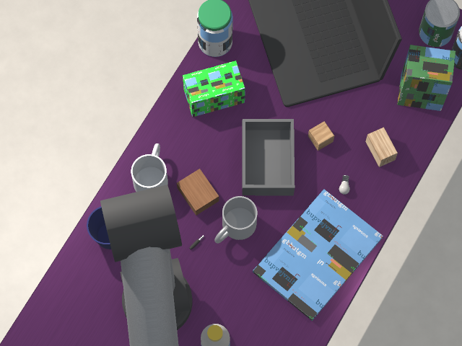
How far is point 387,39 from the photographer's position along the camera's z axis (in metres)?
2.868

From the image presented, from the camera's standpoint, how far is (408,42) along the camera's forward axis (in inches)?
119.25

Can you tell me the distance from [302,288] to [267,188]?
221 mm

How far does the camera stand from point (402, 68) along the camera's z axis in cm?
300.9

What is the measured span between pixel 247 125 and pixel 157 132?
196 mm

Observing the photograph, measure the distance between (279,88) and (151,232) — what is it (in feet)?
2.503

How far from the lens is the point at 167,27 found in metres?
4.075

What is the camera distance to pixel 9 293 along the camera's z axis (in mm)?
3812

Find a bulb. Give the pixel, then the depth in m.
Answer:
(344, 185), 2.898 m

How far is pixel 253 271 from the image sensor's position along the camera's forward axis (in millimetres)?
2850

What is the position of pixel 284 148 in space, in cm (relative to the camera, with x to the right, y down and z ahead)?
(11.3, -5.3, 294.5)

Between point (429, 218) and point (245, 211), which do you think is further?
point (429, 218)

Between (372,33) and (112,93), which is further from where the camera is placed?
(112,93)

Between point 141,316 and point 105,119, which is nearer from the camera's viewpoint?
point 141,316

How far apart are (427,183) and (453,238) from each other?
17.7 centimetres

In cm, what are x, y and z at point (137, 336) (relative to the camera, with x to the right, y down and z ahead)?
(-16.0, 28.2, 236.0)

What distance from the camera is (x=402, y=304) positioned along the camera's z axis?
3804 millimetres

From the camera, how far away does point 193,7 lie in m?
4.096
